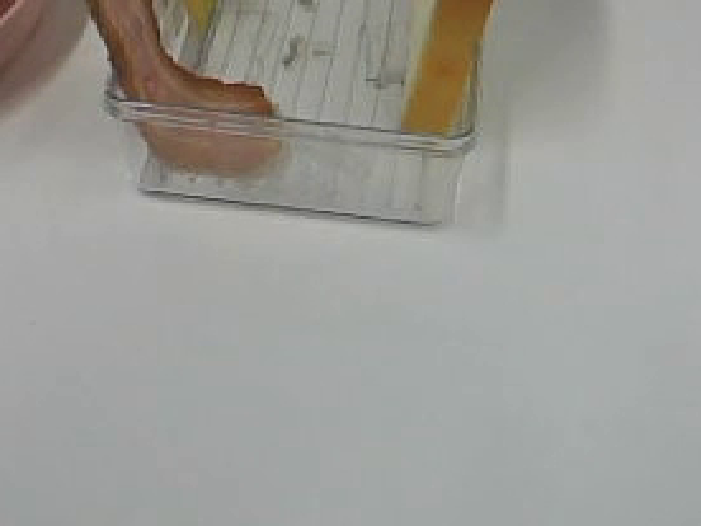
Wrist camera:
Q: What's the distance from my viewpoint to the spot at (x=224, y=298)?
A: 44.9 centimetres
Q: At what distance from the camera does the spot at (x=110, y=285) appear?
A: 45.1 centimetres
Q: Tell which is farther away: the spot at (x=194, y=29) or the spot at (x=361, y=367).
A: the spot at (x=194, y=29)
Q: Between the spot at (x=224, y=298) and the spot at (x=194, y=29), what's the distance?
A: 14.0 centimetres
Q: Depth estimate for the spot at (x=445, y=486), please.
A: 40.1 centimetres
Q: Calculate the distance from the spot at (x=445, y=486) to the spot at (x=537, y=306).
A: 8.3 centimetres
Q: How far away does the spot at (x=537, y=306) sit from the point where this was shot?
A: 45.2 centimetres
